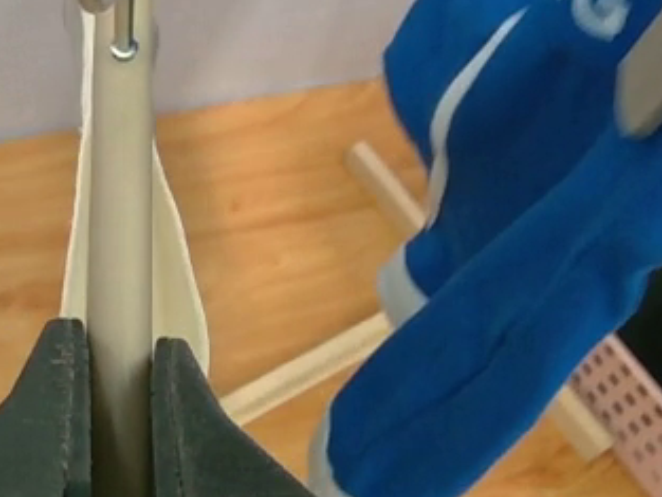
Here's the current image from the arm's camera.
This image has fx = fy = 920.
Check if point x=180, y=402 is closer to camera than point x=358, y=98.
Yes.
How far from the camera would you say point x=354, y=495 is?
28.9cm, roughly.
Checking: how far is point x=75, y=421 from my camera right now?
Its depth is about 9.9cm.
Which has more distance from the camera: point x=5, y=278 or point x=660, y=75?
Point x=5, y=278 is the farther one.
